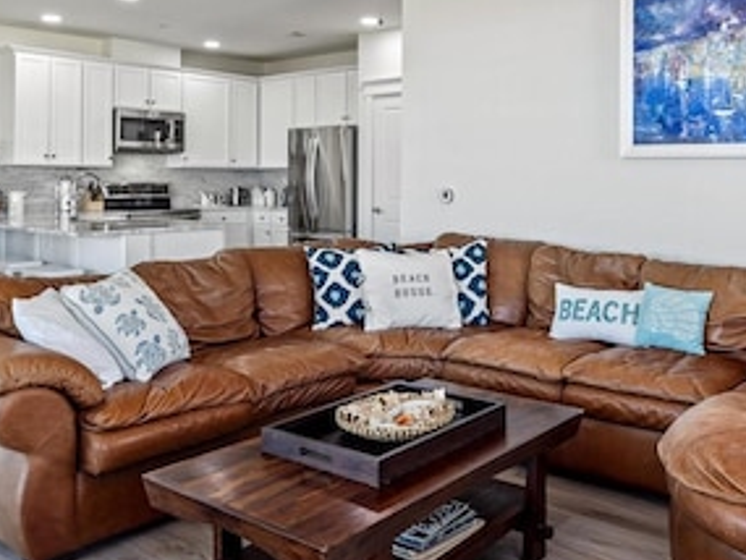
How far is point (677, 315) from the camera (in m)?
3.354
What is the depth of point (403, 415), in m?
2.248
